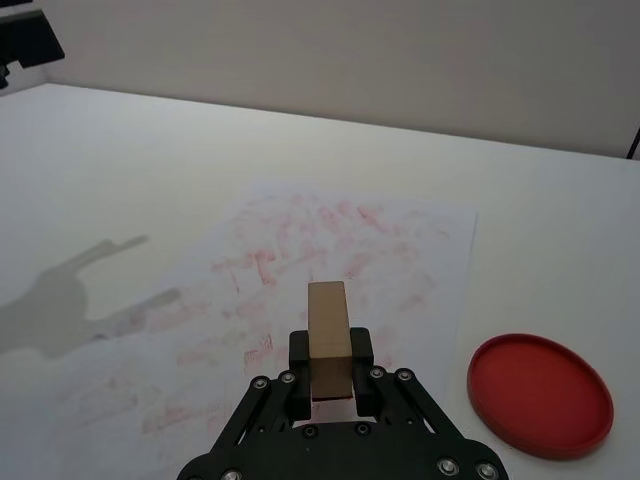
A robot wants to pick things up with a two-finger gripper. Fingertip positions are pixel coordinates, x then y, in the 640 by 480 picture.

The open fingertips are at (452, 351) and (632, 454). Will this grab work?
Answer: Yes

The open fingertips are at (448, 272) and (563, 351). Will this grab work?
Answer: No

